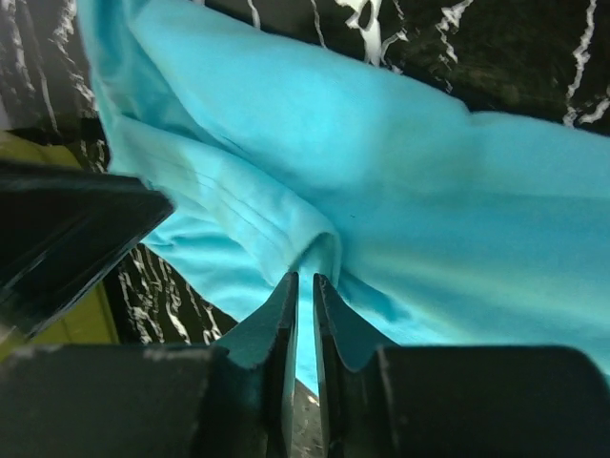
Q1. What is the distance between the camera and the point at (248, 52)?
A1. 0.152 meters

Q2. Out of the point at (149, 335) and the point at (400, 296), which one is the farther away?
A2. The point at (149, 335)

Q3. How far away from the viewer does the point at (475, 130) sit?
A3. 0.115 meters

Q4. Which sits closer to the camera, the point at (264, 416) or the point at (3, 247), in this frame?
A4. The point at (264, 416)

